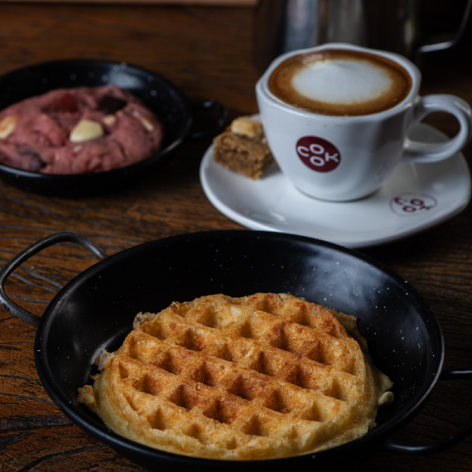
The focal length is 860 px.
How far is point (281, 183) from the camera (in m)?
0.48
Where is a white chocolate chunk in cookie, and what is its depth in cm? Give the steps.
Location: (86, 131)
Endpoints: (69, 136), (102, 127)
Apparent span = sqrt((102 - 69)**2 + (136 - 127)**2) = 34 px
Real span ~ 2.0 cm
Depth = focal length * real span / apparent span = 860 * 2.0 / 34 = 50.6 cm
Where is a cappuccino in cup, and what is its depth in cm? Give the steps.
Location: (349, 118)
Endpoints: (261, 113), (469, 126)
Apparent span = sqrt((469 - 261)**2 + (126 - 113)**2) = 208 px
Real span ~ 10.7 cm
Depth = focal length * real span / apparent span = 860 * 10.7 / 208 = 44.2 cm
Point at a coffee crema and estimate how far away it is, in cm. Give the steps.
Location: (340, 82)
Endpoints: (269, 80), (410, 85)
Apparent span = sqrt((410 - 269)**2 + (85 - 80)**2) = 141 px
Real span ~ 7.2 cm
Depth = focal length * real span / apparent span = 860 * 7.2 / 141 = 43.9 cm
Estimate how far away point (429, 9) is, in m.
0.68
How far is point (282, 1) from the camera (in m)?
0.54
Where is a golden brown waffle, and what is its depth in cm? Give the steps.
Location: (240, 380)
Endpoints: (81, 390), (387, 378)
Apparent span = sqrt((387 - 81)**2 + (390 - 378)**2) = 306 px
Real span ~ 12.4 cm
Depth = focal length * real span / apparent span = 860 * 12.4 / 306 = 34.8 cm
